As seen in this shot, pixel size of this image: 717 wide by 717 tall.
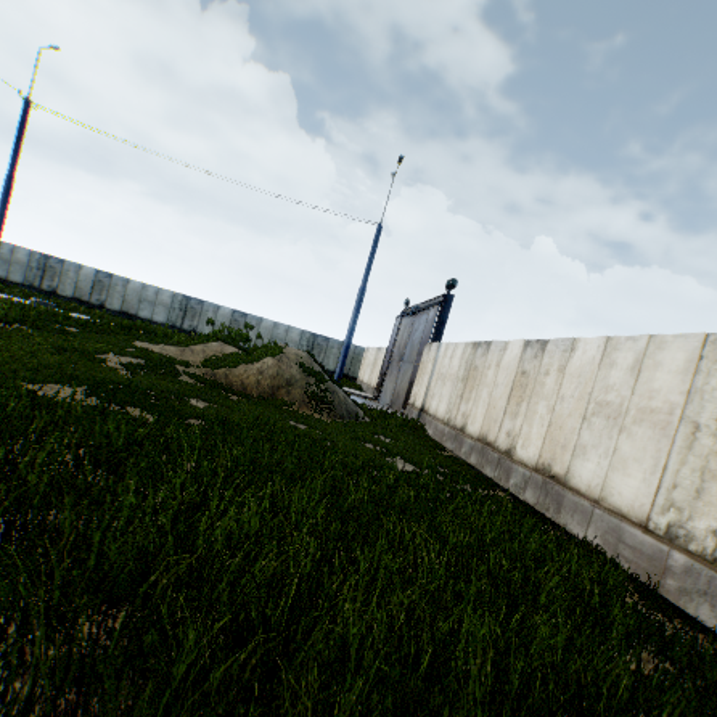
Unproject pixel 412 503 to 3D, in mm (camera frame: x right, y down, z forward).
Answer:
(783, 2113, 7188)

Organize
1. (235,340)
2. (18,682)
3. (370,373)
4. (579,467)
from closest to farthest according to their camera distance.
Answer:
(18,682) → (579,467) → (235,340) → (370,373)

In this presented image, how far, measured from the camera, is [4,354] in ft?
34.4

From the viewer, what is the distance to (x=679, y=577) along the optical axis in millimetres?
6086

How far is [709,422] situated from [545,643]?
15.2ft

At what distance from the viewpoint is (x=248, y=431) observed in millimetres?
10106

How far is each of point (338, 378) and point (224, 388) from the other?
5.30m

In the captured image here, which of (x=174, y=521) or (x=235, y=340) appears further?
(x=235, y=340)

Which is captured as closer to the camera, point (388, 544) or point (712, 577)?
point (388, 544)

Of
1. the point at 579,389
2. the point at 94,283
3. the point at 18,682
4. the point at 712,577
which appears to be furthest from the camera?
the point at 94,283

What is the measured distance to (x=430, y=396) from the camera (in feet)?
67.6

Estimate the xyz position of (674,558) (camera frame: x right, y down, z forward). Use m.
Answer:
(4.16, 2.64, 6.26)

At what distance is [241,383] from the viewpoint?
54.5ft

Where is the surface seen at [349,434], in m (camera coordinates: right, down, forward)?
(-0.21, 2.07, 13.54)

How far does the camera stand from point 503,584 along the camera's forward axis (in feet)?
15.8

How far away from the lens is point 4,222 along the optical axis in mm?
20549

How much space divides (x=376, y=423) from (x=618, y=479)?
36.1 feet

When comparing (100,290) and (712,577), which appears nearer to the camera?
(712,577)

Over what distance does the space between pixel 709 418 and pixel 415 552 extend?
445cm

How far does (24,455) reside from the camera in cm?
525

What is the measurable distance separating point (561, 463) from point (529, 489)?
116 cm

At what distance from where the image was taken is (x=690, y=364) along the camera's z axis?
7.16 m

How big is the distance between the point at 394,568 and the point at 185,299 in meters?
44.3
